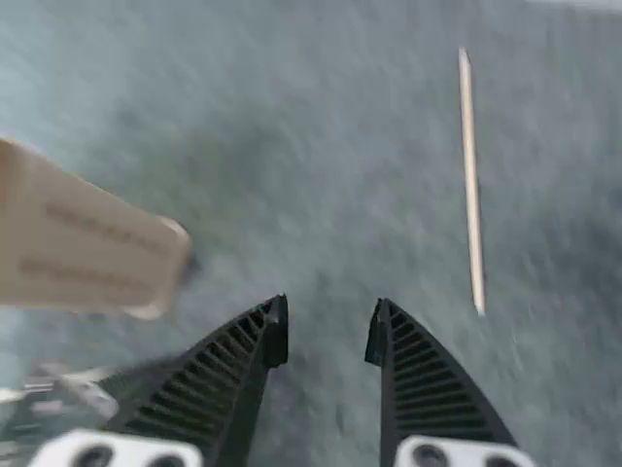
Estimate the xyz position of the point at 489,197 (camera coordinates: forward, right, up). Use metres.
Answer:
(0.309, 0.119, 0.026)

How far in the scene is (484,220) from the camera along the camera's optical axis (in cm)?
30.7

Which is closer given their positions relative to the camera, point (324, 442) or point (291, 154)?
point (324, 442)

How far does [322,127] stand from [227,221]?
0.338 ft

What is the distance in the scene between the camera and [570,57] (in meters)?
0.326

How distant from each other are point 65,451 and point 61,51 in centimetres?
44.7

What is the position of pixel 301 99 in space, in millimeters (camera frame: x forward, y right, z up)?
(350, -15, 107)

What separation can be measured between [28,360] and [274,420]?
197mm

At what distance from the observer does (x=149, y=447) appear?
7.4 cm

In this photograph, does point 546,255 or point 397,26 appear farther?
point 397,26

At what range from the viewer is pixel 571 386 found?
0.276 metres

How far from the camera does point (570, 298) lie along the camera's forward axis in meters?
0.287

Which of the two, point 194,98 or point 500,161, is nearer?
point 500,161

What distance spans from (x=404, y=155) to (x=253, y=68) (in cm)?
15.0

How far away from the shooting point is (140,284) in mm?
299

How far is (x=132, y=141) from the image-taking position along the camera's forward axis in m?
0.369

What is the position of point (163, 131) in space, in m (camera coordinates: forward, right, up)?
(0.365, -0.130, 0.085)

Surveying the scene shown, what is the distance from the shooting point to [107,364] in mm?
324

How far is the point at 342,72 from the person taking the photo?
352mm

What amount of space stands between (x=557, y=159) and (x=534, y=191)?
0.029 meters

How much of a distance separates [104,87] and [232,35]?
0.402 ft
